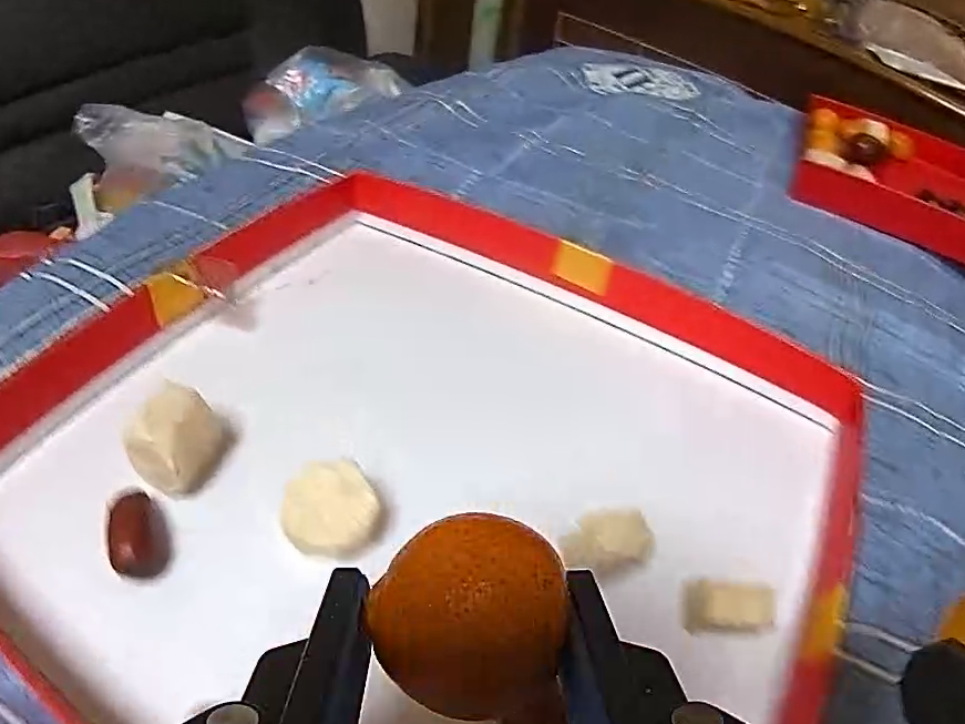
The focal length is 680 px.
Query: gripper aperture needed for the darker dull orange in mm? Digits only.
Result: 31
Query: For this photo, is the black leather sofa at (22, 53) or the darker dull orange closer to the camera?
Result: darker dull orange
